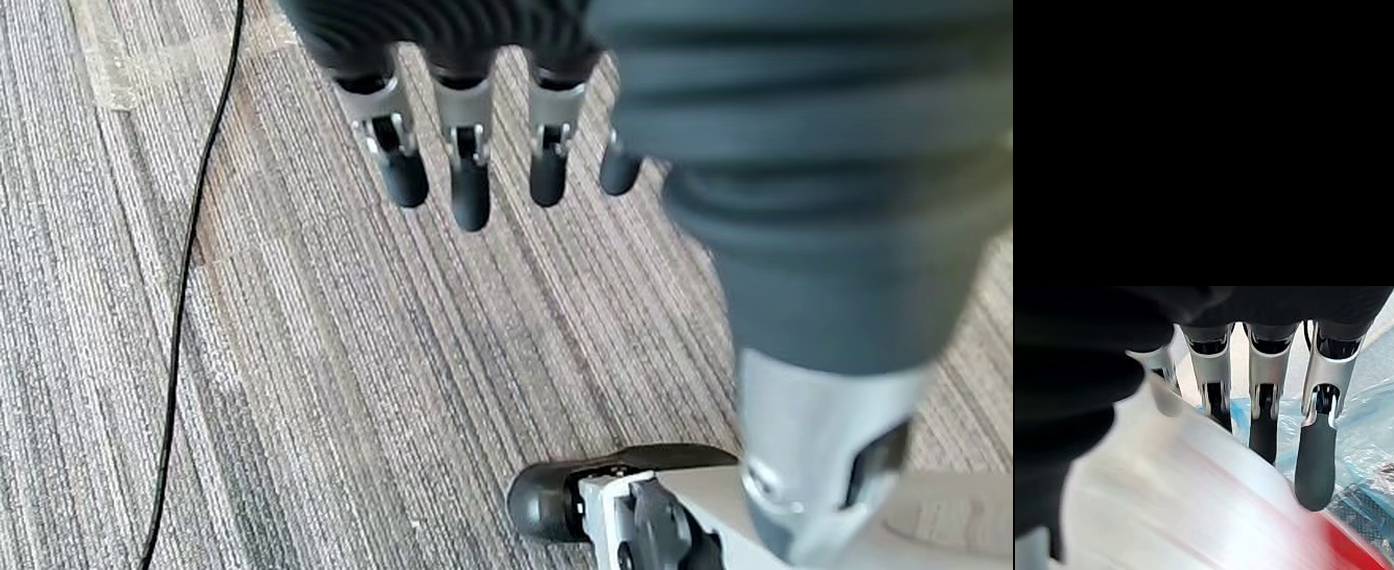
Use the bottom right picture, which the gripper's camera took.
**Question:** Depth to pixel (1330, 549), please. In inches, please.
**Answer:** ~4.8 inches

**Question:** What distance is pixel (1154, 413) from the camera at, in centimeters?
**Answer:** ~9.7 centimeters

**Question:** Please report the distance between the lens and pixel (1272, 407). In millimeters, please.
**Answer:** ~134 millimeters

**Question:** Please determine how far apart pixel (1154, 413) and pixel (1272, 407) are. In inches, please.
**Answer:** ~2.3 inches

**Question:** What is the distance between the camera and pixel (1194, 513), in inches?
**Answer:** ~3.8 inches

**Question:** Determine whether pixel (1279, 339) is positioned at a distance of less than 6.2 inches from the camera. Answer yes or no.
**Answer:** yes

